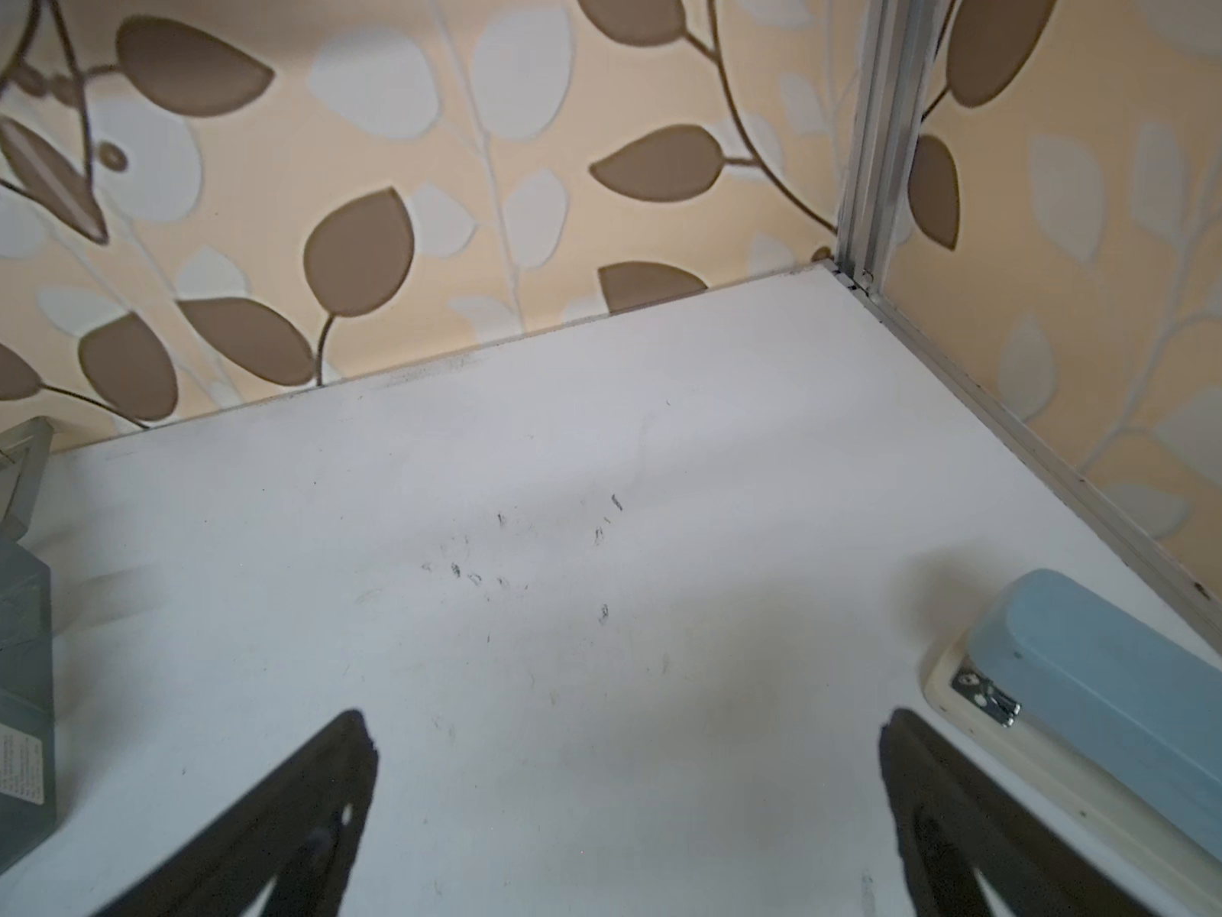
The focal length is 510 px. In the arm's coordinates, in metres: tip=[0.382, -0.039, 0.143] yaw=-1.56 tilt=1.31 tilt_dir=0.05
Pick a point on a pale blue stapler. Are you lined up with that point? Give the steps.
Pale blue stapler: pixel (1146, 697)
Going straight down, the gripper lands at: (683, 897)
Gap right in the image ≈ 0.144 m
Gap up in the image ≈ 0.030 m
Image right, in the arm's axes = (cos(yaw), sin(yaw)) = (cos(-1.56), sin(-1.56)) = (0.011, -1.000)
Image up, in the arm's axes = (-sin(yaw), cos(yaw)) = (1.000, 0.011)
Move = gap right × image right + gap up × image up = 0.144 × (0.011, -1.000) + 0.030 × (1.000, 0.011) = (0.032, -0.144) m
Target = tip + move = (0.382, -0.039) + (0.032, -0.144) = (0.414, -0.183) m
Distance to move = √(0.032² + (-0.144)²) = 0.148 m
Lined up (within 0.02 m)? 0.148 ≥ 0.02, so no
